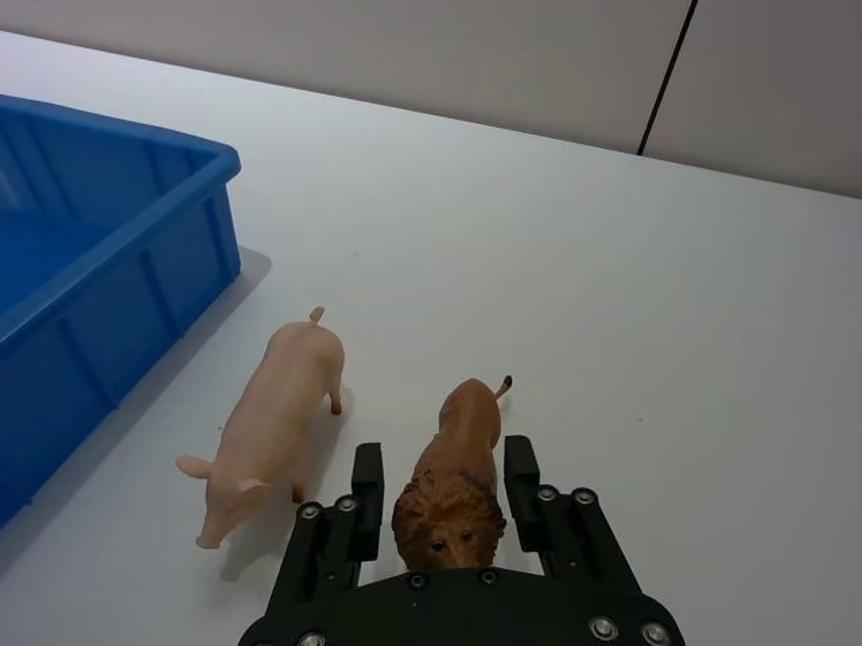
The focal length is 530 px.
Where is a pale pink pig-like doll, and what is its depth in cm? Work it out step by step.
Location: (264, 438)
Edges: (202, 529), (342, 348)
Size in pixels = √((342 - 202)² + (529 - 348)²) = 229 px
Actual size ≈ 8.3 cm
Distance = focal length · actual size / size in pixels = 530 · 8.3 / 229 = 19.2 cm
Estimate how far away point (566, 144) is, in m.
0.451
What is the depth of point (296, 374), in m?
0.197
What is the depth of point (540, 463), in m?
0.235
